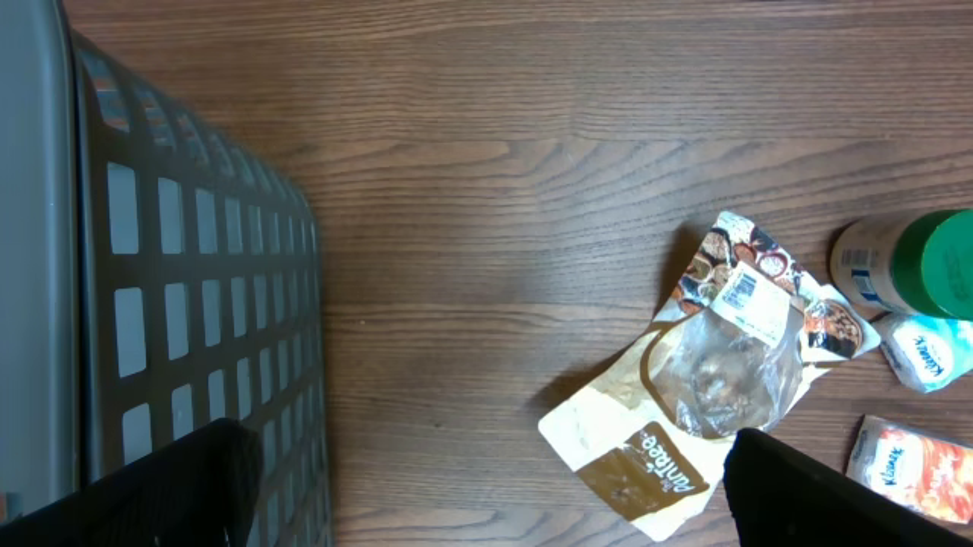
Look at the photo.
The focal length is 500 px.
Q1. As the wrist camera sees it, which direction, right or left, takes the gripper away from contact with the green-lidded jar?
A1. Left

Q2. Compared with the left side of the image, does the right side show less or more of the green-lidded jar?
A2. More

